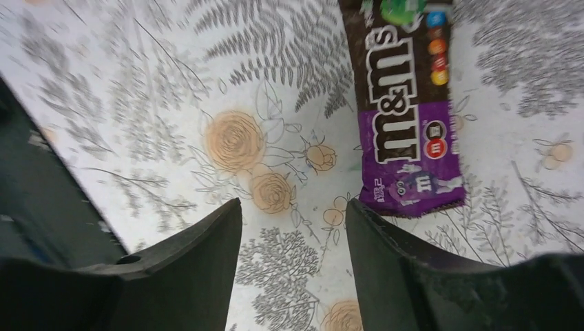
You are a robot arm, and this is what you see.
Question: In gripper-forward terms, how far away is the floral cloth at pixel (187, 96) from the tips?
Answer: roughly 3.1 inches

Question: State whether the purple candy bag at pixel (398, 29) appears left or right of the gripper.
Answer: right

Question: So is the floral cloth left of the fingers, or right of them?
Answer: left

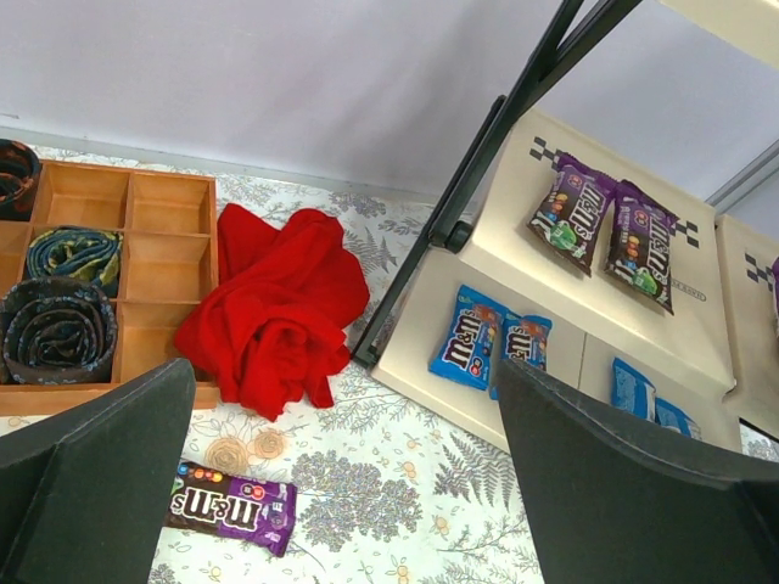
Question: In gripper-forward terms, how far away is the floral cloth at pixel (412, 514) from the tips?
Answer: roughly 3.2 inches

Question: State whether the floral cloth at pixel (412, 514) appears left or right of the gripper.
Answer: right

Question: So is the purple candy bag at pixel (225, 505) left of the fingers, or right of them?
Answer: left

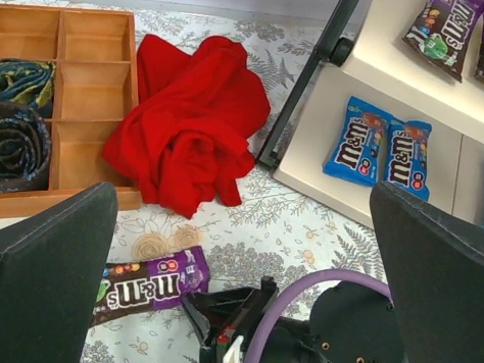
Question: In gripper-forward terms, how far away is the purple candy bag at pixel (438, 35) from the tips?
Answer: roughly 9.2 inches

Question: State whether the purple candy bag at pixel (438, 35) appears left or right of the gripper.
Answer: right

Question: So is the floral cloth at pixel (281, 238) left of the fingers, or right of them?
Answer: right

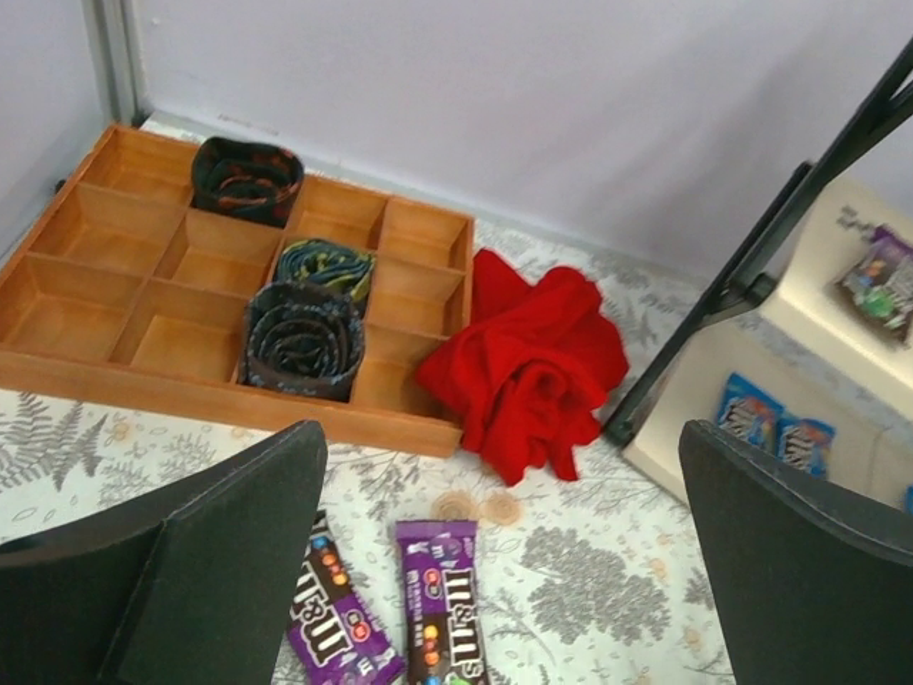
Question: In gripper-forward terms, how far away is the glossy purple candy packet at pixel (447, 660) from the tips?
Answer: roughly 0.8 inches

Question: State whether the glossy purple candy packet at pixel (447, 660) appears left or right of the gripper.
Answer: left

